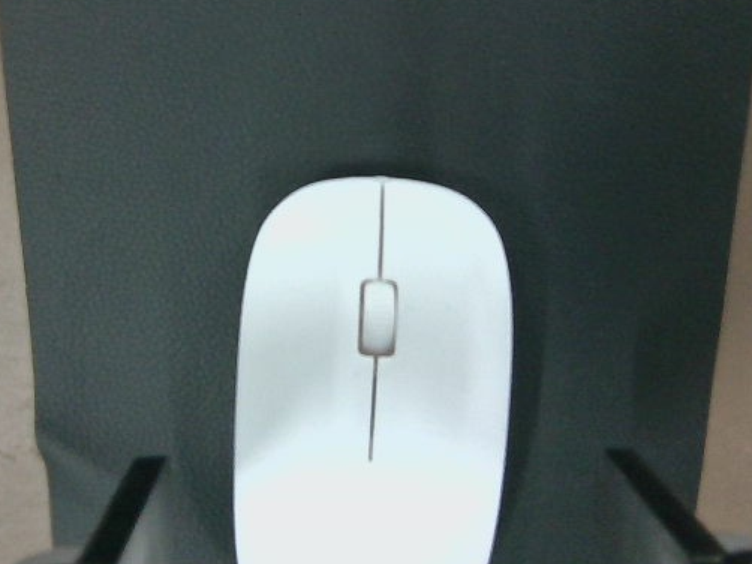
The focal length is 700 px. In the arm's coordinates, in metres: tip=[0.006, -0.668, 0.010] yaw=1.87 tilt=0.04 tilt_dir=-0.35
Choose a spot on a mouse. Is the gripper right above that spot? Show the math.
Mouse: pixel (373, 383)
Going straight down, the gripper lands at: (379, 468)
Offset right in the image ~ -0.001 m
Offset up in the image ~ 0.024 m
Image right, in the arm's axes = (cos(yaw), sin(yaw)) = (cos(1.87), sin(1.87)) = (-0.295, 0.956)
Image up, in the arm's axes = (-sin(yaw), cos(yaw)) = (-0.956, -0.295)
Move = offset right * image right + offset up * image up = -0.001 * (-0.295, 0.956) + 0.024 * (-0.956, -0.295) = (-0.023, -0.008) m
Target = tip + move = (0.006, -0.668) + (-0.023, -0.008) = (-0.017, -0.676) m
Length of the move = sqrt((-0.023)**2 + (-0.008)**2) = 0.024 m
Lined up (within 0.02 m)? 0.024 >= 0.02, so no
